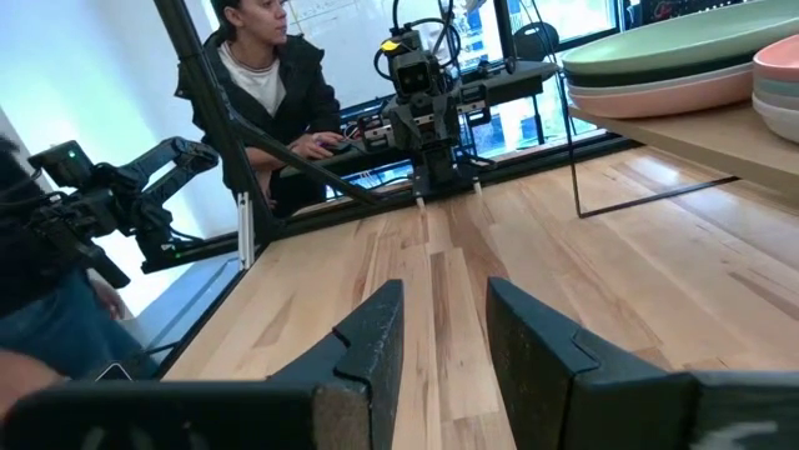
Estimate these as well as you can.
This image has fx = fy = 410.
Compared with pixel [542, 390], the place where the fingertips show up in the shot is higher.
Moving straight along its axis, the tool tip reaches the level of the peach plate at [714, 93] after 20.5 centimetres.
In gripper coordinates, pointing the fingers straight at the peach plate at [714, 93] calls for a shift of 20.7 centimetres right and 4.4 centimetres up.
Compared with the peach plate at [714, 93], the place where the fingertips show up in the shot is lower.
